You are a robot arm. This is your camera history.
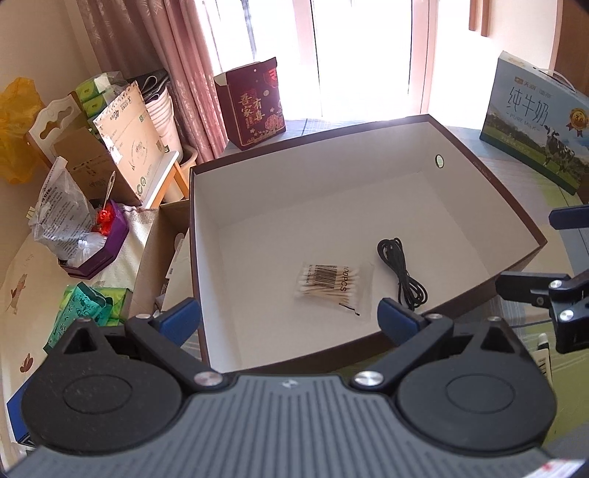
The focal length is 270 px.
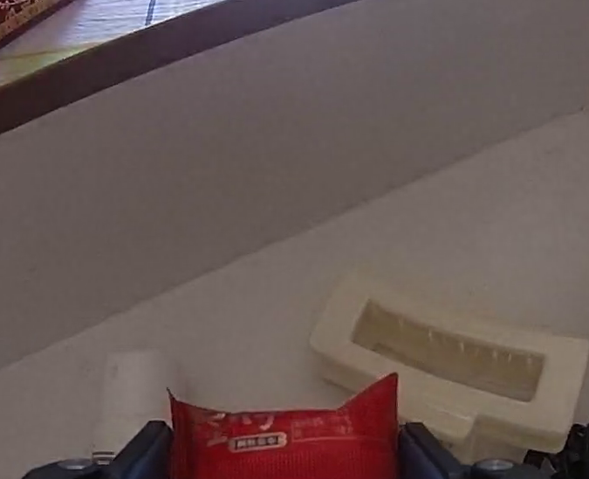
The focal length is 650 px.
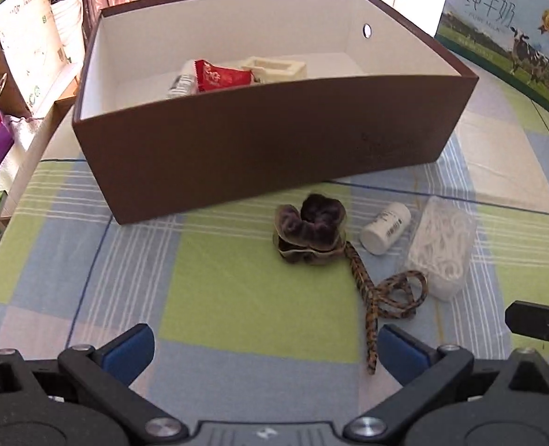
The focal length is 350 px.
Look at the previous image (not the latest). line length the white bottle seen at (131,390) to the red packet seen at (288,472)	78 mm
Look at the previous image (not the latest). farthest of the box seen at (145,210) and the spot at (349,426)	the box seen at (145,210)
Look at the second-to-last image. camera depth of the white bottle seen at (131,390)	193 mm
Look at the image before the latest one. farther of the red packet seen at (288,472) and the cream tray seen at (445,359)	the cream tray
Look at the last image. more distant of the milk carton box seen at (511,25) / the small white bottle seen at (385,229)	the milk carton box
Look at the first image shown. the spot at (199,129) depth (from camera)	1463 mm
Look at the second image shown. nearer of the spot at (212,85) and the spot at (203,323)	the spot at (212,85)
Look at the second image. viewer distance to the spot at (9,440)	209 mm
